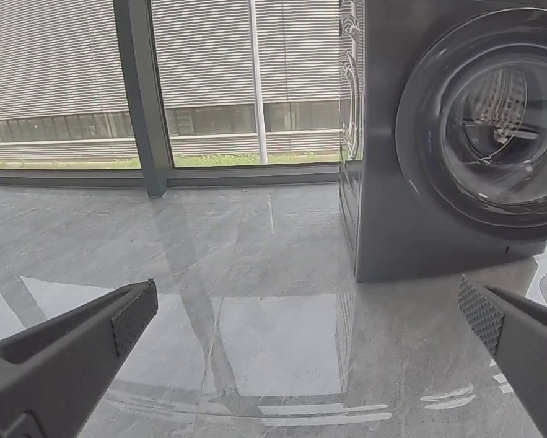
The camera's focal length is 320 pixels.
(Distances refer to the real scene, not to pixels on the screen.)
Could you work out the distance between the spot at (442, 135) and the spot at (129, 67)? 41.7 inches or so.
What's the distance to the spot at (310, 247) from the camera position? It's about 40.8 inches away.
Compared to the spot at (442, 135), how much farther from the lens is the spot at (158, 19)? Roughly 18.7 inches.
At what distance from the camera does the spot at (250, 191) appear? Depth: 53.4 inches.
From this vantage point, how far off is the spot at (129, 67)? Maybe 40.7 inches.
